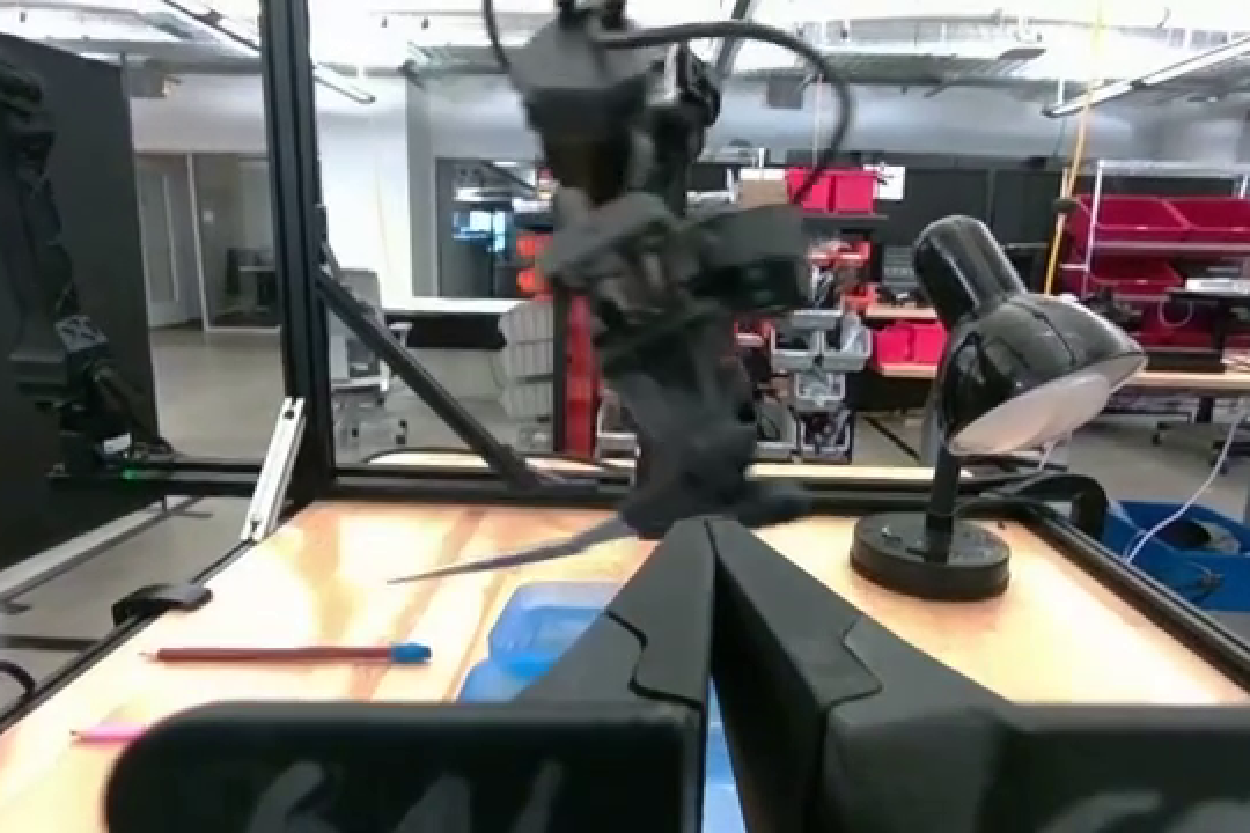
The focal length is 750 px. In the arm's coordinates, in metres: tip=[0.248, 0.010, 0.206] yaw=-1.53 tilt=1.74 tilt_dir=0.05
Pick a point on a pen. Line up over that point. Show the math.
Pen: pixel (408, 651)
Where the gripper would land: below the image
Gap right in the image: about -0.150 m
Gap up in the image: about 0.331 m
Image right, in the arm's axes = (cos(yaw), sin(yaw)) = (cos(-1.53), sin(-1.53)) = (0.041, -0.999)
Image up, in the arm's axes = (-sin(yaw), cos(yaw)) = (0.999, 0.041)
Move = gap right * image right + gap up * image up = -0.150 * (0.041, -0.999) + 0.331 * (0.999, 0.041) = (0.325, 0.163) m
Target = tip + move = (0.248, 0.010) + (0.325, 0.163) = (0.573, 0.173) m
Distance to move = sqrt(0.325^2 + 0.163^2) = 0.364 m
Lined up before moving (within 0.02 m)? 0.364 >= 0.02, so no
